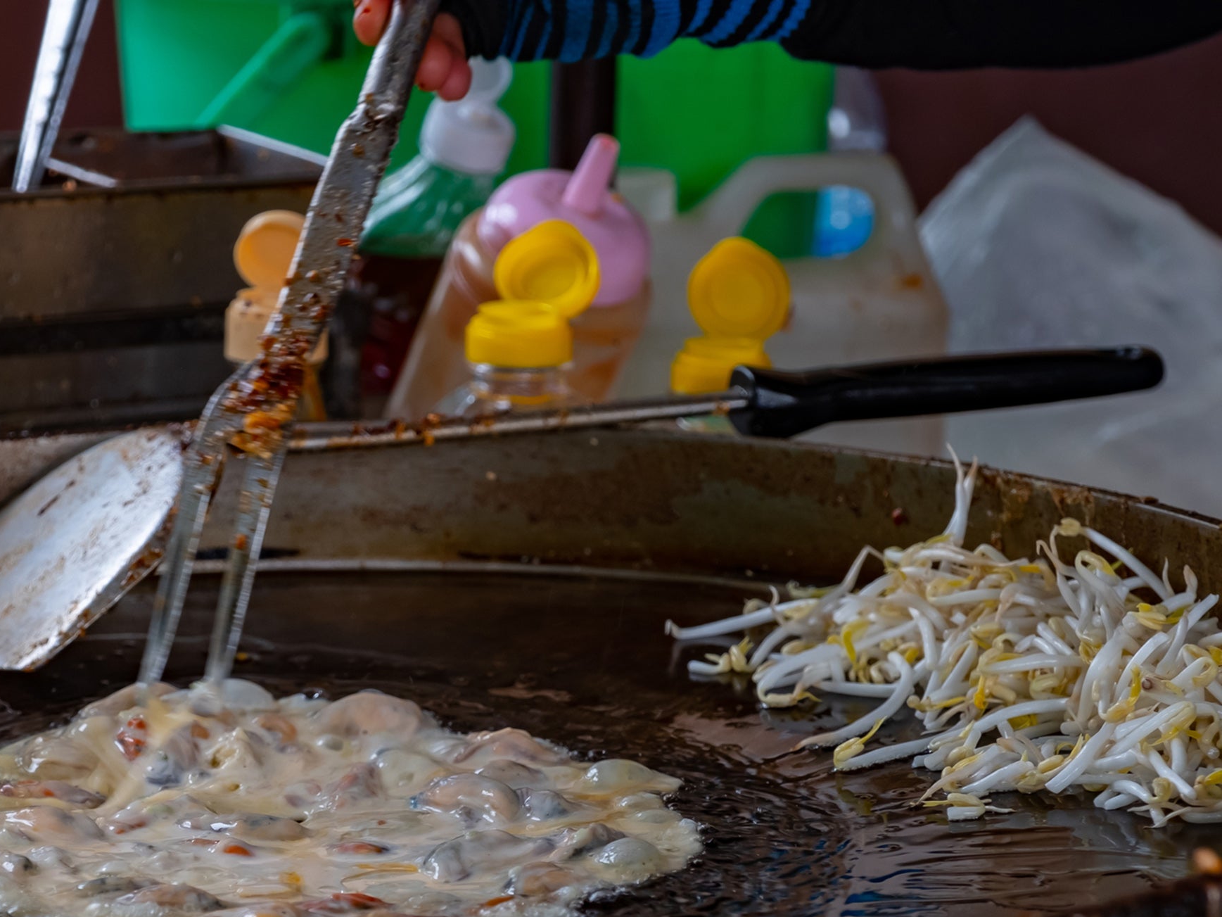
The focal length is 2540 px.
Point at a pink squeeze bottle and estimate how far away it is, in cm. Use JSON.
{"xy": [479, 286], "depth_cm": 88.5}
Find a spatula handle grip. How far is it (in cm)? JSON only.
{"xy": [938, 385], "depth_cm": 71.9}
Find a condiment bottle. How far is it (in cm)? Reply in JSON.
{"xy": [418, 234], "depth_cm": 96.3}
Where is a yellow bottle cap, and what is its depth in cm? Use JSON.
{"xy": [731, 314], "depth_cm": 80.8}
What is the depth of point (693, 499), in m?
0.750
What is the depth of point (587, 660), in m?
0.691
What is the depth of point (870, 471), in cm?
73.0
